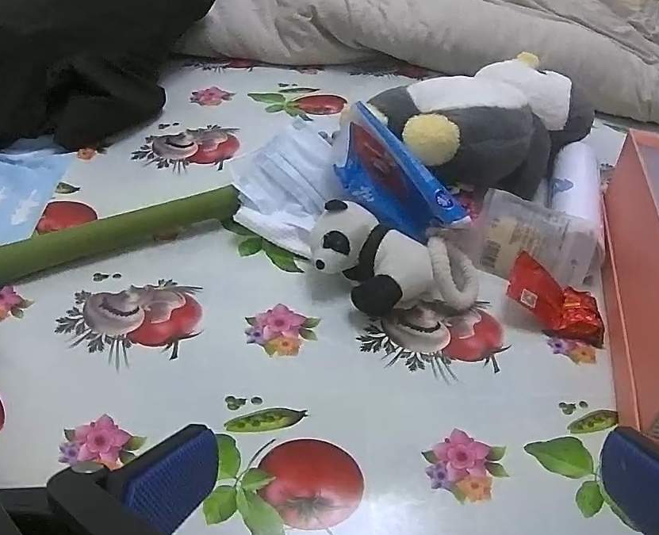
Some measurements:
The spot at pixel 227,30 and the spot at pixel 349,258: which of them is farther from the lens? The spot at pixel 227,30.
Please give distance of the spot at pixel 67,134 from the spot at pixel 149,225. 21.0 centimetres.
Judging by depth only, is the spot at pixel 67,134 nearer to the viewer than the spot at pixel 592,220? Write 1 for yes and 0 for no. 0
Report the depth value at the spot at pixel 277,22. 84.9 centimetres.
